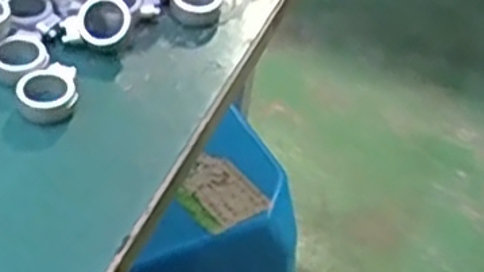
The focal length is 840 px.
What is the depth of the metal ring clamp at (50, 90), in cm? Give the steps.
Endpoints: (15, 93), (78, 93)
Real size ~ 2.8 cm
Apparent size = 78 - 15 = 63 px
Depth = focal length * real size / apparent size = 840 * 2.8 / 63 = 37.3 cm
